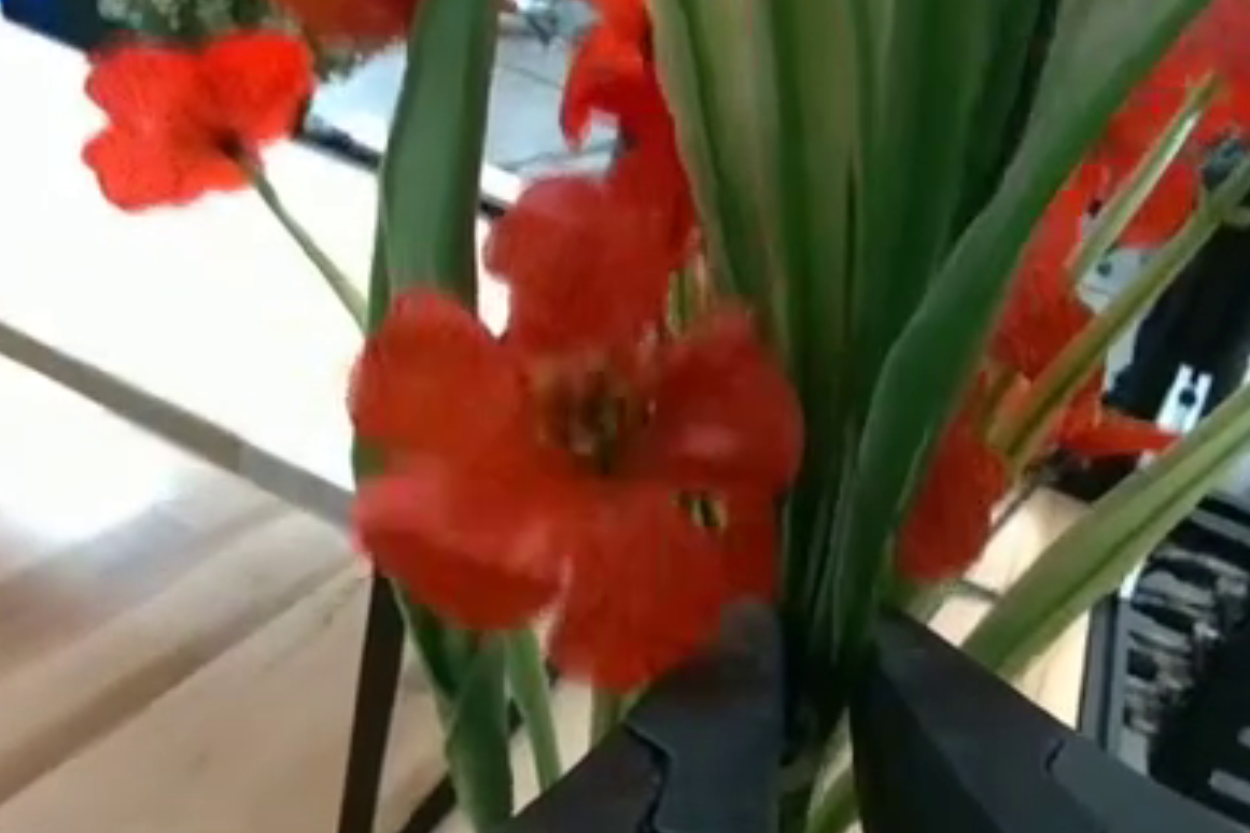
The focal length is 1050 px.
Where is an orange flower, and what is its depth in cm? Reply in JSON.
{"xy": [198, 104], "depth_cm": 14.8}
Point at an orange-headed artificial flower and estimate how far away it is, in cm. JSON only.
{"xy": [625, 547], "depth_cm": 8.7}
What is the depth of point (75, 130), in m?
0.397
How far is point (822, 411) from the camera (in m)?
0.096
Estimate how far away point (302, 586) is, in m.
0.431
